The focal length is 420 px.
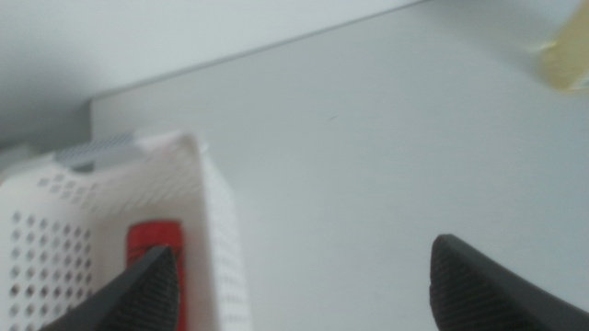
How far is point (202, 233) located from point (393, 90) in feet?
0.900

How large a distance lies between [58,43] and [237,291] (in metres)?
0.316

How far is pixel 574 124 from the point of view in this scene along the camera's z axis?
0.442 meters

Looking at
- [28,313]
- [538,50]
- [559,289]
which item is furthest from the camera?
[538,50]

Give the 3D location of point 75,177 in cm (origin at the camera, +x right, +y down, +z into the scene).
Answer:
(-19.6, 1.1, 37.5)

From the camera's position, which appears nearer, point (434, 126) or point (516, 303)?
point (516, 303)

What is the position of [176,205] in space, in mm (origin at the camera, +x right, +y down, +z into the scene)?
(-135, 46, 475)

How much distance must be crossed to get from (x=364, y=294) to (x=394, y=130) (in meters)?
0.184

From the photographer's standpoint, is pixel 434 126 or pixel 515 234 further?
pixel 434 126

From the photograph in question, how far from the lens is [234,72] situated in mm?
535

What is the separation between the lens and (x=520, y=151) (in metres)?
0.443

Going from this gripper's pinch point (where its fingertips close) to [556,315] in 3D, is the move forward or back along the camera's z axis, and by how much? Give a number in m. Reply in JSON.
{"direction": "back", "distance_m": 0.045}

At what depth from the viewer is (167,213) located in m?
0.474

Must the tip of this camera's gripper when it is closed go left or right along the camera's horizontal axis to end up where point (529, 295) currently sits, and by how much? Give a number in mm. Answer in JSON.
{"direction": "right", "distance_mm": 42}

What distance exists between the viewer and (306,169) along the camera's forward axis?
47.6 cm

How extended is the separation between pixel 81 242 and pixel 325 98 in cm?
30.9

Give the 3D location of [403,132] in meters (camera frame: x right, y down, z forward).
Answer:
(0.123, -0.037, 0.471)

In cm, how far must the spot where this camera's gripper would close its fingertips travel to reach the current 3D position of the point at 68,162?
30.4

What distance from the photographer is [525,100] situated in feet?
1.509

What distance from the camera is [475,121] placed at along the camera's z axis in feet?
1.514

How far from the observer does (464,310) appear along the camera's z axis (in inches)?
3.90

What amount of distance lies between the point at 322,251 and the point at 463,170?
173mm

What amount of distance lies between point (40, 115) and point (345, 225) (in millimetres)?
416

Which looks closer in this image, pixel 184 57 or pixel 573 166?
pixel 573 166

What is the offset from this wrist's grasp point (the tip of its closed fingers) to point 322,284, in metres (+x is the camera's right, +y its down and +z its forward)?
(0.025, 0.092, 0.310)

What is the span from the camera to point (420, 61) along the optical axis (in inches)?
19.60

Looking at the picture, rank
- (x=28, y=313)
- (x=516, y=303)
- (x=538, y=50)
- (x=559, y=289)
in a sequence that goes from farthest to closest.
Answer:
(x=538, y=50)
(x=559, y=289)
(x=28, y=313)
(x=516, y=303)
